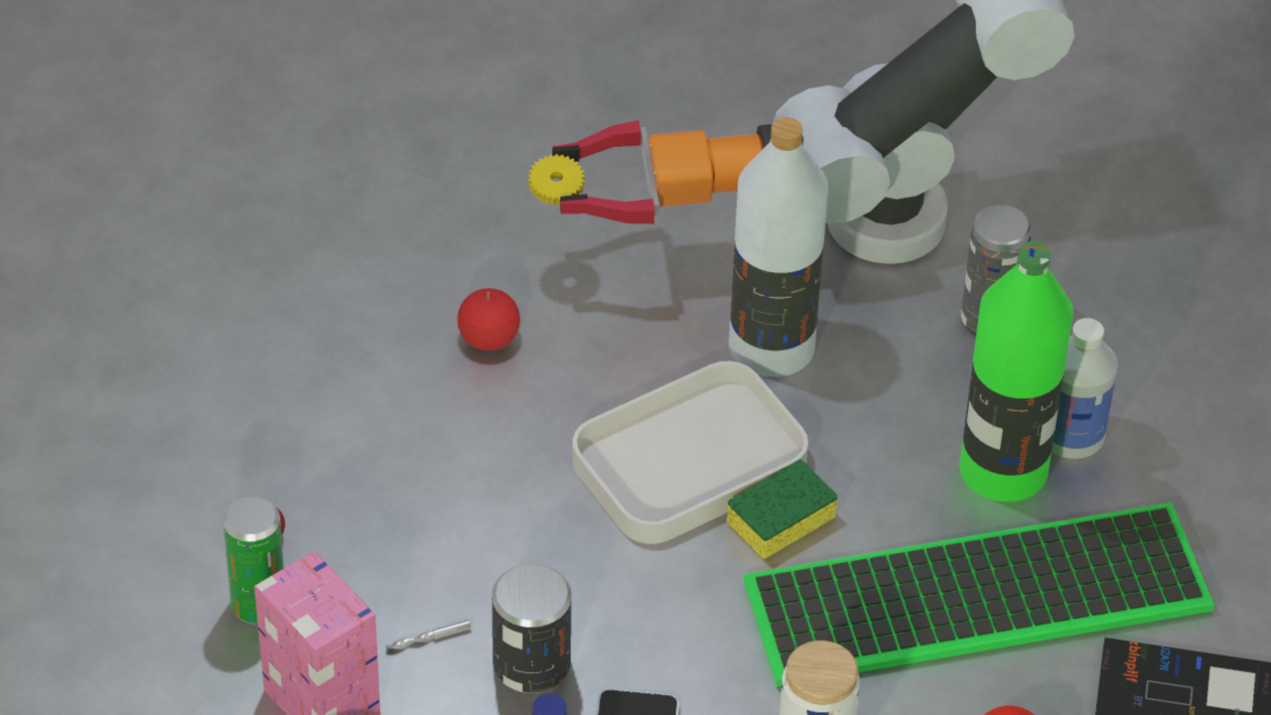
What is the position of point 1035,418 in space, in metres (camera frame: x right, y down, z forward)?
(0.384, 0.059, 3.641)

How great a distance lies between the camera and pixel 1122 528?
368.9cm

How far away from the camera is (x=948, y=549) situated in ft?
12.029

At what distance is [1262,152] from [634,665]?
970 millimetres

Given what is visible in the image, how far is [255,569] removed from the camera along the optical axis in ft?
11.626

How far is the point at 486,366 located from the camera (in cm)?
383.4

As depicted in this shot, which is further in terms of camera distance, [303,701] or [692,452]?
[692,452]

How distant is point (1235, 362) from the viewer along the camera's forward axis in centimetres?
385.8

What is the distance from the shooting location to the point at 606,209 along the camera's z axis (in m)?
3.777

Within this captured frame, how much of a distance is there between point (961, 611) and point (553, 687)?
0.398 m

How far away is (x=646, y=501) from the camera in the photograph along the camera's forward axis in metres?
3.717

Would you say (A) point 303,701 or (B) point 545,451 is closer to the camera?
(A) point 303,701

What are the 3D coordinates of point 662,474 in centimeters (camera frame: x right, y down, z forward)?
(2.7, 11.5, 374.1)

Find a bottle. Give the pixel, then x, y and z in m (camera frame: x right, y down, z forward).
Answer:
(1016, 379), at (0.362, 0.021, 3.596)

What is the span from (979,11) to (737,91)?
0.423 meters

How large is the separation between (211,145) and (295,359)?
322mm

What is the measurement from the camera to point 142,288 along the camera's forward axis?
12.784 feet
